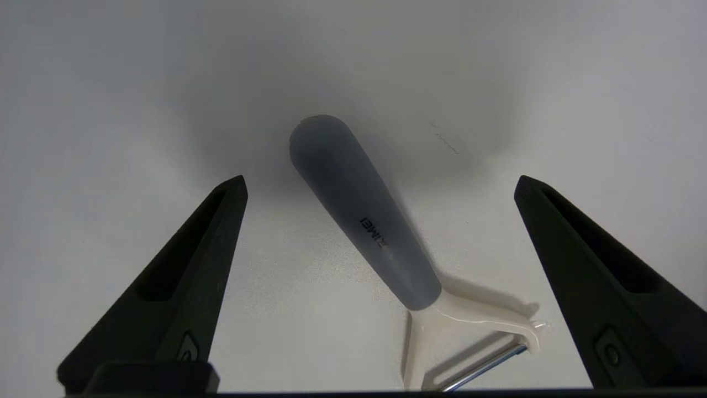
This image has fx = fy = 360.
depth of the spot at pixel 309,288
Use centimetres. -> The depth is 15.5 cm.
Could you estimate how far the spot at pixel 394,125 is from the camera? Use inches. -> It's about 5.5 in away.
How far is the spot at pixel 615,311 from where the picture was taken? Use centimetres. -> That's 7.4 cm.
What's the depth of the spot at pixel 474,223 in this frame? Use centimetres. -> 15.4 cm.
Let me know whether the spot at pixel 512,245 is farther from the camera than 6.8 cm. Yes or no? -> yes
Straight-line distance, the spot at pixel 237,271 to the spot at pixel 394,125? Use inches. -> About 3.5 in.
